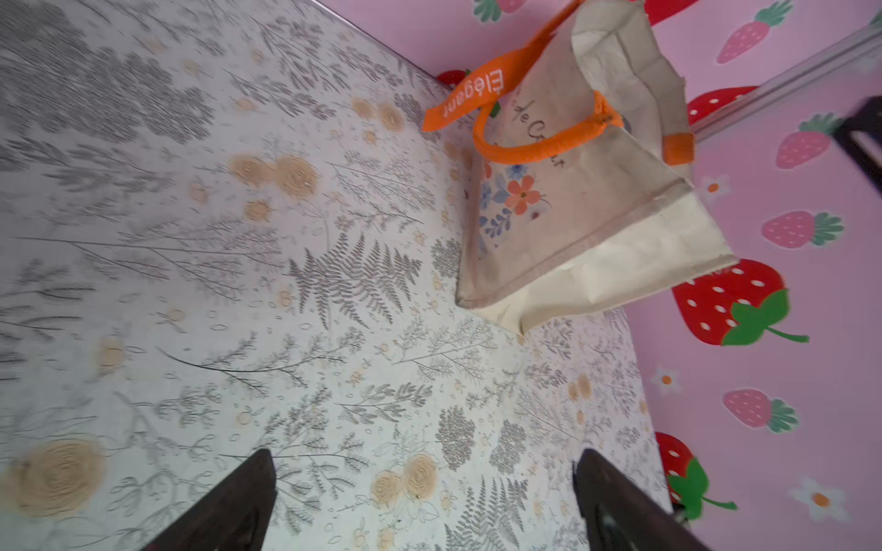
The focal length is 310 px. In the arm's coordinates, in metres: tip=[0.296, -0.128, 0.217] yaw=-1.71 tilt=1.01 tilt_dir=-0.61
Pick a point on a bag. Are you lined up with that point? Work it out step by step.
Bag: at (592, 228)
Spot straight below the gripper: (279, 435)
Offset right in the picture ≈ 0.205 m
Offset up in the picture ≈ 0.164 m
Picture right, in the arm's axes = (cos(yaw), sin(yaw)) = (cos(-1.71), sin(-1.71)) = (-0.139, -0.990)
Picture up, in the arm's axes = (-sin(yaw), cos(yaw)) = (0.990, -0.139)
Move = offset right · picture right + offset up · picture up = 0.205 · (-0.139, -0.990) + 0.164 · (0.990, -0.139) = (0.134, -0.226) m
Goal = tip + move = (0.296, -0.128) + (0.134, -0.226) = (0.430, -0.354) m
Distance to move = √(0.134² + (-0.226)²) = 0.263 m
Lined up (within 0.02 m)? 0.263 ≥ 0.02, so no
